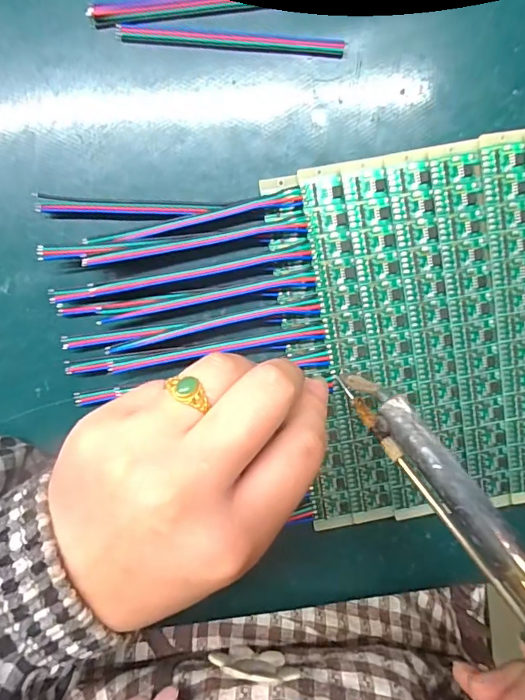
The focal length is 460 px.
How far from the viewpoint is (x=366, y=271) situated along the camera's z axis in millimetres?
206

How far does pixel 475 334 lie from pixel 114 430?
15.9 cm

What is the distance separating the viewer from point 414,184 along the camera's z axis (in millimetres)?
201

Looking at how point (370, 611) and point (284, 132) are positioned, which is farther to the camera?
point (370, 611)

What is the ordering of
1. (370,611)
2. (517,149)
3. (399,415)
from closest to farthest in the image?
1. (399,415)
2. (517,149)
3. (370,611)

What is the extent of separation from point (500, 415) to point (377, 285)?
83 mm

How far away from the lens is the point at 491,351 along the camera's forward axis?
0.208m

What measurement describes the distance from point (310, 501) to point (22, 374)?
14.6 centimetres

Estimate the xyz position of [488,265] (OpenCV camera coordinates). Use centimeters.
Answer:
(10.0, -3.7, 20.3)

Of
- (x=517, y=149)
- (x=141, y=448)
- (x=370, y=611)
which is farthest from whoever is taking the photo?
(x=370, y=611)

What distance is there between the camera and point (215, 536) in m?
0.133

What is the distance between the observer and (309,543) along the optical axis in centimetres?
22.5

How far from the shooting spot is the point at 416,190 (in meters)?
0.201

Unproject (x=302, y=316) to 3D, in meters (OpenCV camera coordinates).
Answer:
(0.018, -0.016, 0.212)

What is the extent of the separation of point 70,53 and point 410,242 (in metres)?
0.167

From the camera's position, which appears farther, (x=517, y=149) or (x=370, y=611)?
(x=370, y=611)

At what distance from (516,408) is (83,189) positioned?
0.715 ft

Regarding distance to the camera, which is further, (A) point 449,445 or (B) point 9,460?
(A) point 449,445

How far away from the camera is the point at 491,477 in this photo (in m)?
0.216

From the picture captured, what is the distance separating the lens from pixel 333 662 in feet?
0.702

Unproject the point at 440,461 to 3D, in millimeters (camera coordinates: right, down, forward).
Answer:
(64, 40, 165)

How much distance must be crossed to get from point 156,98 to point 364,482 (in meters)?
0.198

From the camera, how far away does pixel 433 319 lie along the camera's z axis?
208 millimetres
